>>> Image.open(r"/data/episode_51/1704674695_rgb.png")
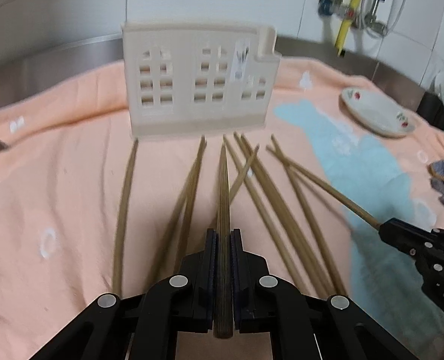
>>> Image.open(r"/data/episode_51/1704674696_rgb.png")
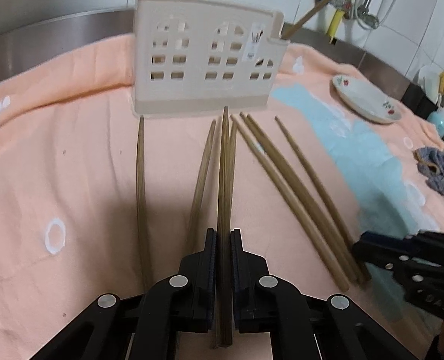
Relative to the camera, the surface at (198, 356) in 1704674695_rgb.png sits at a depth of 12.2 cm.
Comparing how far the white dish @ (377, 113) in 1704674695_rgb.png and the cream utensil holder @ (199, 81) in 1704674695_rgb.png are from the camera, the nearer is the cream utensil holder.
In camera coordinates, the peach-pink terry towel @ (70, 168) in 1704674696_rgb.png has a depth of 18.3 cm.
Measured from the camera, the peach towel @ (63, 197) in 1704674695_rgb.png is 19.5 cm away.
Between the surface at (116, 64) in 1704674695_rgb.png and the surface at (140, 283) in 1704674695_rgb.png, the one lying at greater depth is the surface at (116, 64) in 1704674695_rgb.png.
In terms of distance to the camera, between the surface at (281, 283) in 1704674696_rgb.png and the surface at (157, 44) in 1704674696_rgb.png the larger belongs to the surface at (157, 44) in 1704674696_rgb.png.
